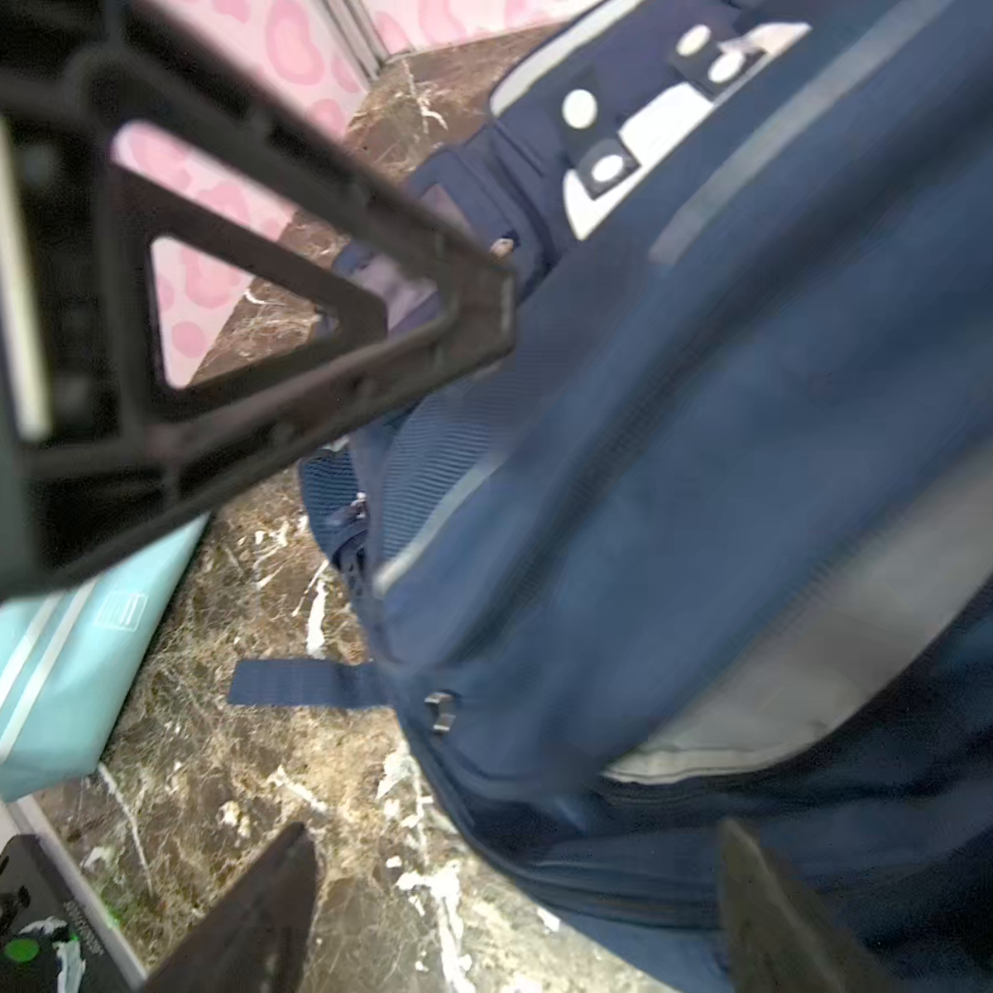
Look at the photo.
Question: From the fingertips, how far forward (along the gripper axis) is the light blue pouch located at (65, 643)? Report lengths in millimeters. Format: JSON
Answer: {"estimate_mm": 218}

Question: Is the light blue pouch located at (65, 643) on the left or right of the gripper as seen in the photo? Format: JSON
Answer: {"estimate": "left"}

